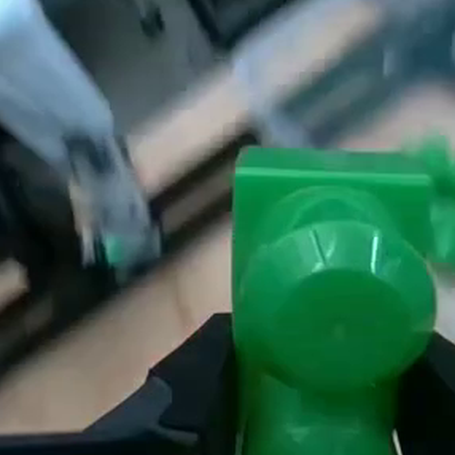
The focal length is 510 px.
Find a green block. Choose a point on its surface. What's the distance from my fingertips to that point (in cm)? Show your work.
Where the fingertips would meet: at (324, 332), depth: about 10.9 cm
Green block: at (331, 331), depth: about 7.2 cm
Forward = object depth - fingertip depth = 7.2 - 10.9 = -3.7 cm
Right of the fingertips: about -0.3 cm
Down from the fingertips: about -0.6 cm
Distance = sqrt(forward^2 + right^2 + down^2) = sqrt((-3.7)^2 + (-0.3)^2 + (-0.6)^2) = 3.8 cm
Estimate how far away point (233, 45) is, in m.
2.078
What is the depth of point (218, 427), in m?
0.062
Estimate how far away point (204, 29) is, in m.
2.076
